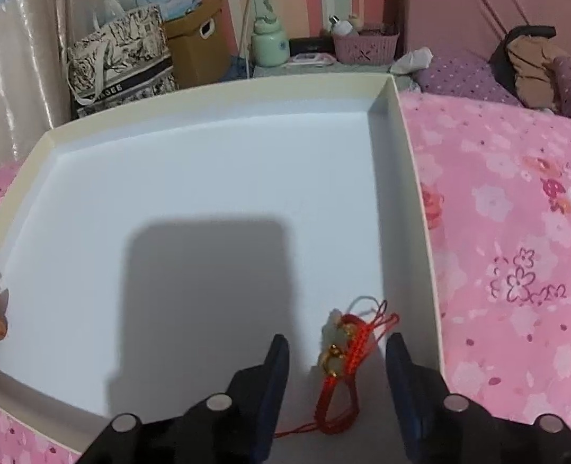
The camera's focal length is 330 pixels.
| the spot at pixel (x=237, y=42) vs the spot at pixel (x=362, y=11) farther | the spot at pixel (x=237, y=42) |
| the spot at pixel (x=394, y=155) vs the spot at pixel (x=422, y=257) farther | the spot at pixel (x=394, y=155) |
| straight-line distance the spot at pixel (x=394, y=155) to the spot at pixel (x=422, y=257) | 8.2 centimetres |
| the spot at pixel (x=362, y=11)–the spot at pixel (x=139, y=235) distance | 100.2 centimetres |
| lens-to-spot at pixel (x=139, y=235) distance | 19.8 centimetres |
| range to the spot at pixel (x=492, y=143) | 18.8 centimetres |
